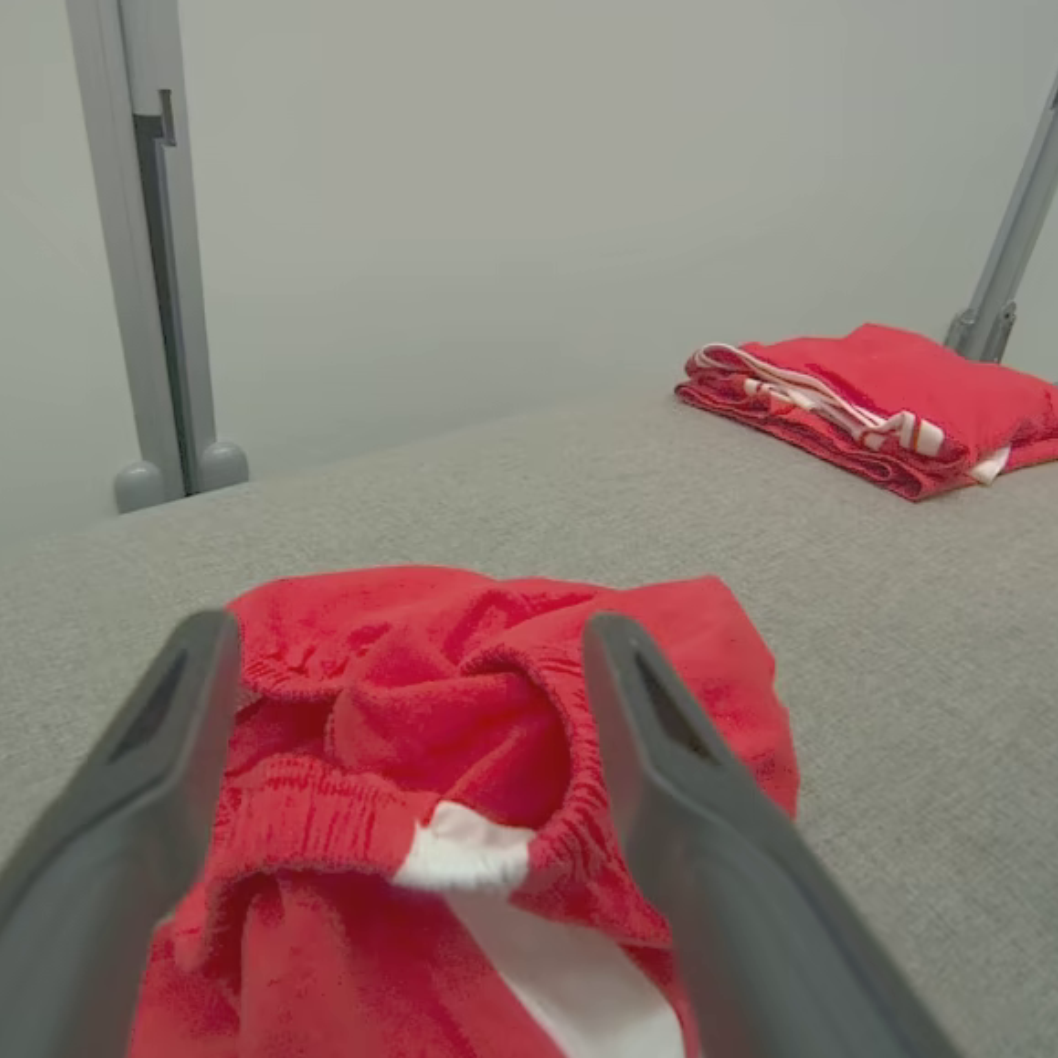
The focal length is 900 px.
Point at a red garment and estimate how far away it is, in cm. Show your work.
Position in the image: (929, 419)
Opposite edges: (710, 345), (1039, 462)
Size in the image = sqrt((1039 - 710)^2 + (462 - 345)^2) = 349 px
True size ≈ 18.6 cm
Distance = focal length * true size / size in the image = 900 * 18.6 / 349 = 48.0 cm
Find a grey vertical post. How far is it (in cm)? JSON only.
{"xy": [987, 318], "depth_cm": 111.3}
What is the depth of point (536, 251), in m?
0.78
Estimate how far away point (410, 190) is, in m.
0.69
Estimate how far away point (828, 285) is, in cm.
98.3
